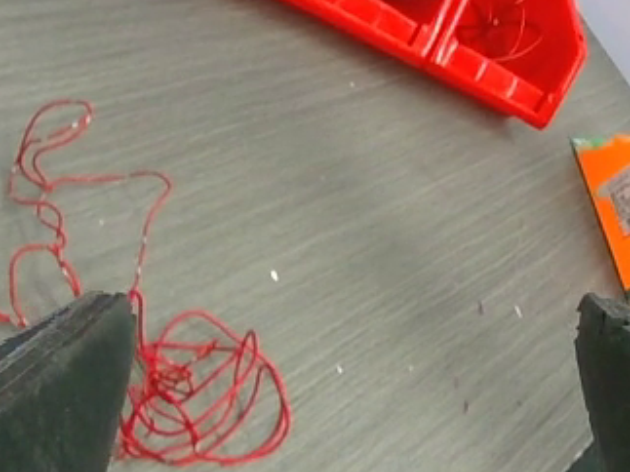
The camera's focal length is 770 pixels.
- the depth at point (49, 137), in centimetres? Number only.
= 39.2
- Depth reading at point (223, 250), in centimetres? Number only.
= 41.4
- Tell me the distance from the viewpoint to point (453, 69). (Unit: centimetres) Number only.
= 54.4
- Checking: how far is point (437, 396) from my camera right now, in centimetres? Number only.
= 44.4
